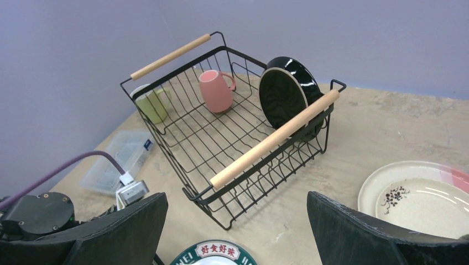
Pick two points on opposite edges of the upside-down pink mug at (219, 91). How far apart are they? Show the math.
True size: about 12.2 cm
Endpoints: (212, 69), (226, 110)
Size in pixels = sqrt((226 - 212)^2 + (110 - 69)^2) = 43 px
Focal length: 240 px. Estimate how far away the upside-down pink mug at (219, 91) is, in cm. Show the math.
Distance = focal length * true size / size in pixels = 240 * 12.2 / 43 = 68.1 cm
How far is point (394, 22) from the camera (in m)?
0.527
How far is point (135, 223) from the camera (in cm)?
10.0
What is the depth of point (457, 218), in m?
0.371
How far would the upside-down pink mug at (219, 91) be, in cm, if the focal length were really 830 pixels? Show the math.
Distance = focal length * true size / size in pixels = 830 * 12.2 / 43 = 235.5 cm
